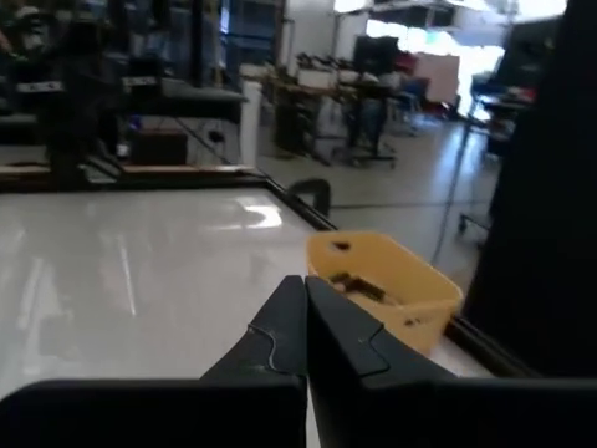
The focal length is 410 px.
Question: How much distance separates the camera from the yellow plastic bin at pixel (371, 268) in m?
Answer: 0.484 m

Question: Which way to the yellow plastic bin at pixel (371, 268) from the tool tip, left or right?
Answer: right

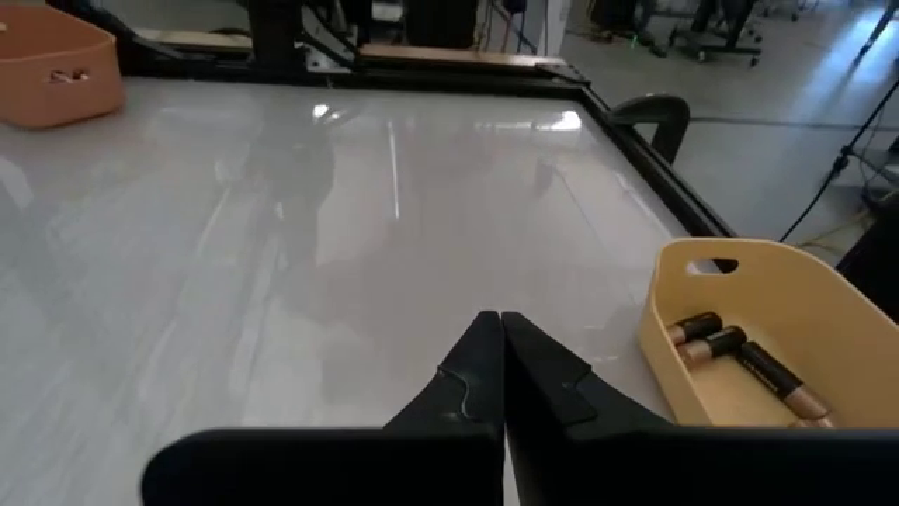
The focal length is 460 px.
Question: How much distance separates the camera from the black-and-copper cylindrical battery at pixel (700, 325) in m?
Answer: 0.272 m

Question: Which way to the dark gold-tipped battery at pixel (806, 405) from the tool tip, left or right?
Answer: right

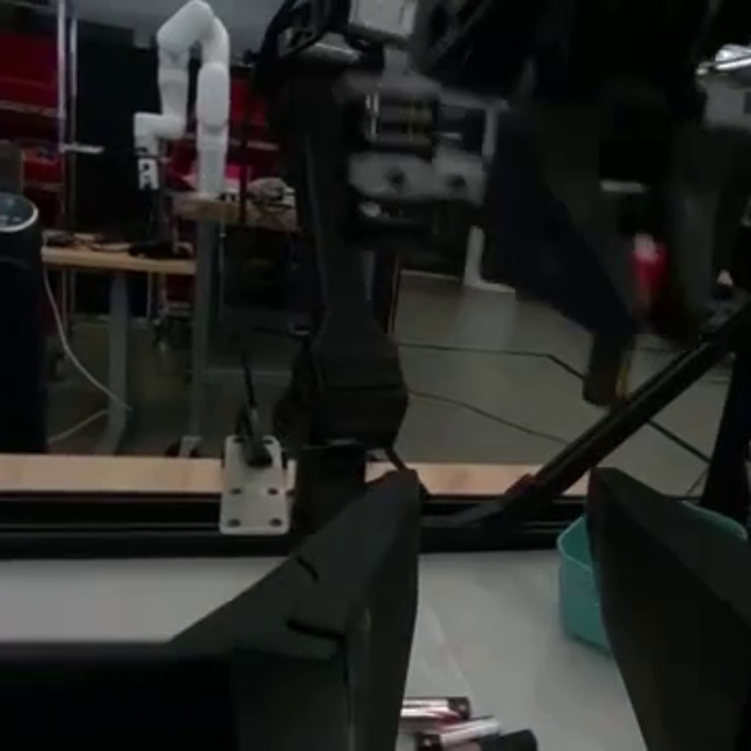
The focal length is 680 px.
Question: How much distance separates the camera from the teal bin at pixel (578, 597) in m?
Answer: 0.450 m

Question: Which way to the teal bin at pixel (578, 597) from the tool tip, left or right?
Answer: right

